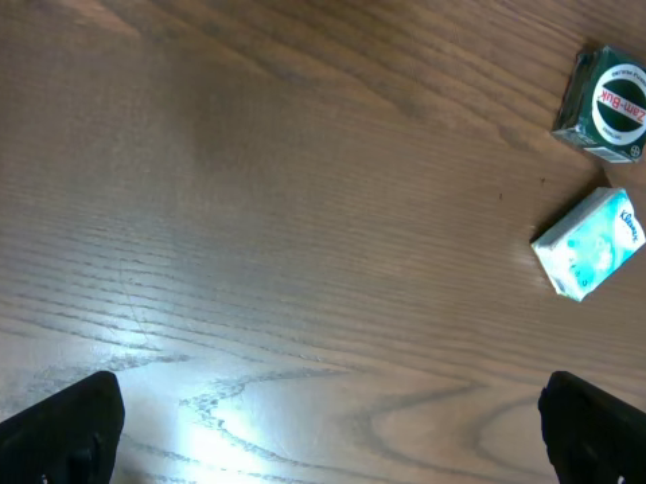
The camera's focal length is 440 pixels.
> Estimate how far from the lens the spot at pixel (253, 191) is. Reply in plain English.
The camera is separated from the spot at pixel (253, 191) by 0.274 m.
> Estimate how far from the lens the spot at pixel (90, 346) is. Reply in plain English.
The camera is separated from the spot at pixel (90, 346) by 0.262 m.
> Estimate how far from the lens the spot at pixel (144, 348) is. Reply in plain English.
The camera is separated from the spot at pixel (144, 348) by 0.271 m.
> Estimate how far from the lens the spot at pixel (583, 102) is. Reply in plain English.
The camera is separated from the spot at pixel (583, 102) by 0.301 m.
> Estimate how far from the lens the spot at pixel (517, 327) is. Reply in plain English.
The camera is separated from the spot at pixel (517, 327) by 0.342 m.
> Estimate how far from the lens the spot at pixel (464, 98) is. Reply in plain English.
The camera is separated from the spot at pixel (464, 98) by 0.303 m.
